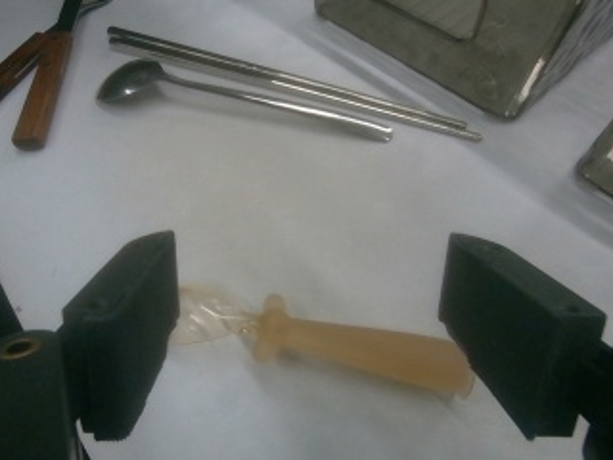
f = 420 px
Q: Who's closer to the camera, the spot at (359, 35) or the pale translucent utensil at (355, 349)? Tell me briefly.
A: Closer: the pale translucent utensil at (355, 349)
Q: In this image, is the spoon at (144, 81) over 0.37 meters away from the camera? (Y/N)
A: N.
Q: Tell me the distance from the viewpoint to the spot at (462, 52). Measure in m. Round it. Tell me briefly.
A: About 0.22 meters from the camera.
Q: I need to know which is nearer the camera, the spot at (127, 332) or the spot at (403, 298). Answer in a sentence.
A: The spot at (127, 332) sits closer.
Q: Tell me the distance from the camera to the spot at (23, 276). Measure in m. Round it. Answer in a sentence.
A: It's roughly 0.18 meters from the lens.
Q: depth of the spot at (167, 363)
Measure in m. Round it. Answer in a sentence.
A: Its depth is about 0.17 meters.
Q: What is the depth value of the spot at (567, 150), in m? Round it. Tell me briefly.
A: About 0.22 meters.
